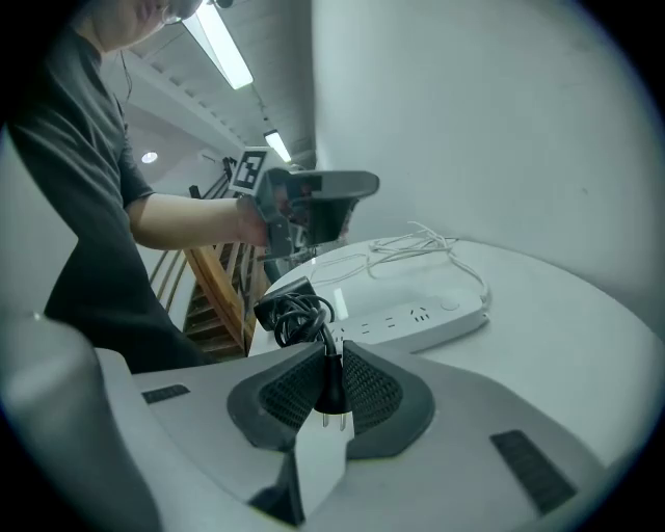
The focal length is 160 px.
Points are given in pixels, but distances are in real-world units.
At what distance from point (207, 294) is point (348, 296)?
116.3 centimetres

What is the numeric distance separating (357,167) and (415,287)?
997 mm

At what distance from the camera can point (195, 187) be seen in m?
2.317

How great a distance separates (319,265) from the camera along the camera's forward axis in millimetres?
600

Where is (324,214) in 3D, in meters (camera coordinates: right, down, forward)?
(-0.012, -0.066, 0.199)

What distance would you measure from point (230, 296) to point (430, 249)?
1270 mm

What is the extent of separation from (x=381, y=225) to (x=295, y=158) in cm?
307.5

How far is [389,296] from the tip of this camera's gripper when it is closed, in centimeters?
19.8

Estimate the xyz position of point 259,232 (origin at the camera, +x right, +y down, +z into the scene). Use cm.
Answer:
(-10.2, -4.5, 20.0)

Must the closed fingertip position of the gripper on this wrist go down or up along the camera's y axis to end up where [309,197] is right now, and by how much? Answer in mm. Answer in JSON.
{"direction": "up", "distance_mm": 130}

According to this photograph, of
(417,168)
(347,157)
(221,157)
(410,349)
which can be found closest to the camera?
(410,349)

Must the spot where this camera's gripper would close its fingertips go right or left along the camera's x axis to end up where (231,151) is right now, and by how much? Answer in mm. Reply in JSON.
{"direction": "left", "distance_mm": 1504}

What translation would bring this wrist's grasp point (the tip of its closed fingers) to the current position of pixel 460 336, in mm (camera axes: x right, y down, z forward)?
(152, 28, 35)

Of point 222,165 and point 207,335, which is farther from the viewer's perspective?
point 222,165

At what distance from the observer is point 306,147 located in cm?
275.5

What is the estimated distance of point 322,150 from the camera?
6.211ft

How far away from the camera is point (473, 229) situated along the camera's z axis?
30.9cm

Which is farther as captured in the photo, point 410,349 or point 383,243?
point 383,243

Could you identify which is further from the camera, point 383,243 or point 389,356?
point 383,243

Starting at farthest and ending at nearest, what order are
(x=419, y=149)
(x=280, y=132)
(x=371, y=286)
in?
1. (x=280, y=132)
2. (x=419, y=149)
3. (x=371, y=286)

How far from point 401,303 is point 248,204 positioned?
0.908 feet

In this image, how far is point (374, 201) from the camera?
0.924 meters

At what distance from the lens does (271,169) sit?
15.7 cm

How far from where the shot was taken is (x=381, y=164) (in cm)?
64.4

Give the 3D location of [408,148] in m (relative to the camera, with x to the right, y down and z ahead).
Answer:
(0.248, -0.388, 0.420)

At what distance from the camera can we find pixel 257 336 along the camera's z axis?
0.972 feet

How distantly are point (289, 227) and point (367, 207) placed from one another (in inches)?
41.20
